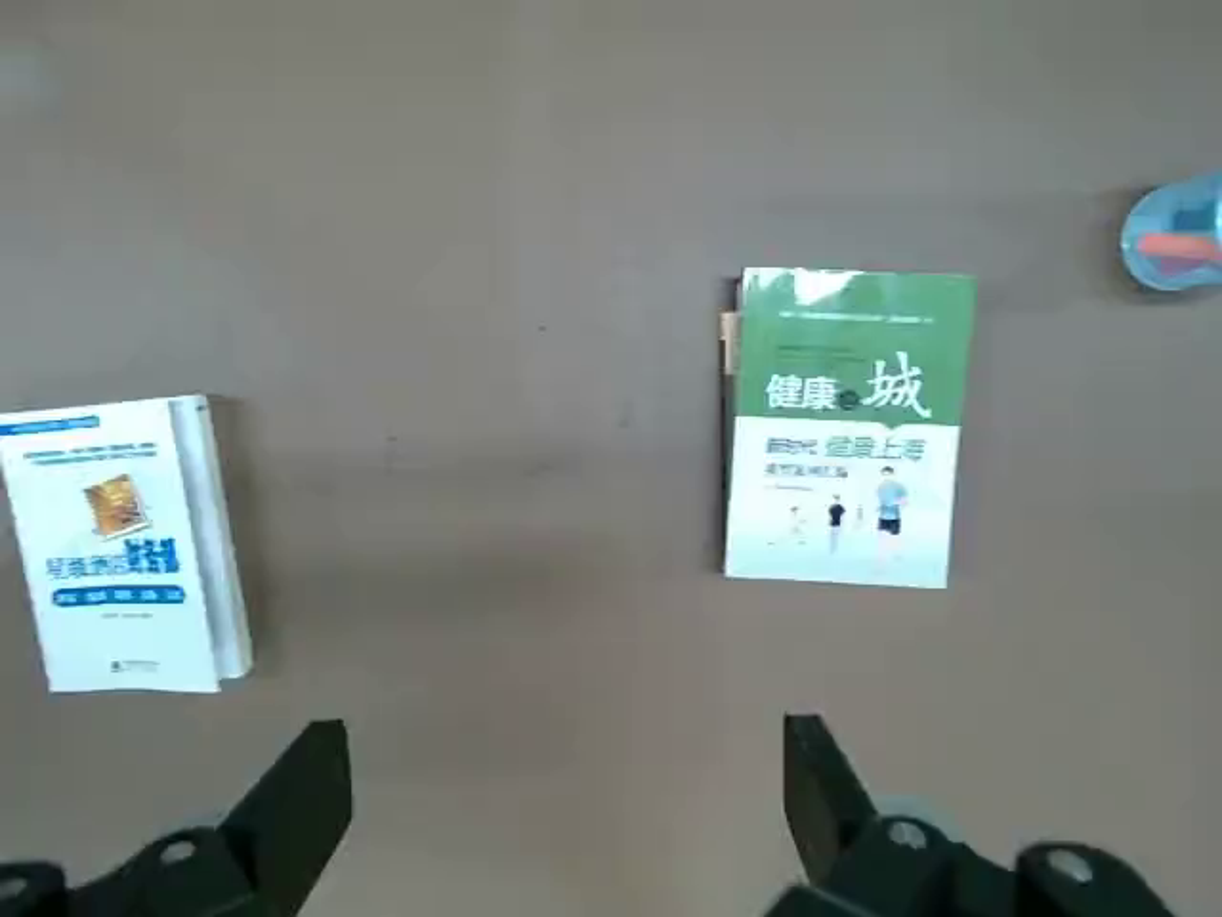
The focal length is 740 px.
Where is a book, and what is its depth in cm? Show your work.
Location: (850, 358)
Endpoints: (835, 581), (852, 272)
Span in pixels = √((852 - 835)² + (581 - 272)²) = 309 px
Actual span ≈ 23.5 cm
Distance = focal length × actual span / span in pixels = 740 × 23.5 / 309 = 56.3 cm
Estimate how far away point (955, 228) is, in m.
0.579
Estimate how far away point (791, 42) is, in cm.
56.4
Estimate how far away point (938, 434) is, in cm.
55.8
